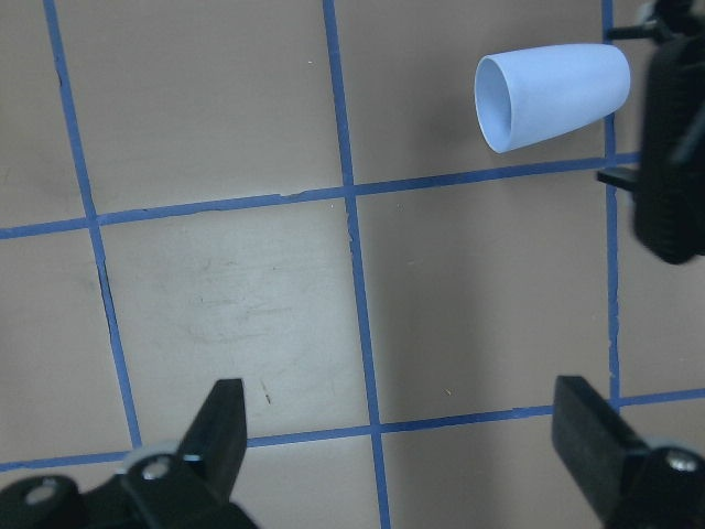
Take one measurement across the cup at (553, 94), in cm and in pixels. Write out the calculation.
True size ≈ 7.0 cm
Opposite edges: (544, 46), (561, 134)
Apparent size = √((561 − 544)² + (134 − 46)²) = 90 px
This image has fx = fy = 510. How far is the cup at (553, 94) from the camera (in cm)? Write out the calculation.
Distance from the camera = focal length × true size ÷ apparent size = 510 × 7.0 ÷ 90 = 39.7 cm
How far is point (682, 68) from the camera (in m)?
0.205
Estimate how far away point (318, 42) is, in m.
0.455
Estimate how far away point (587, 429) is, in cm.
11.9
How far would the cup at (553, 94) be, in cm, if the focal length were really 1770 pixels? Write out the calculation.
Distance from the camera = focal length × true size ÷ apparent size = 1770 × 7.0 ÷ 90 = 137.7 cm
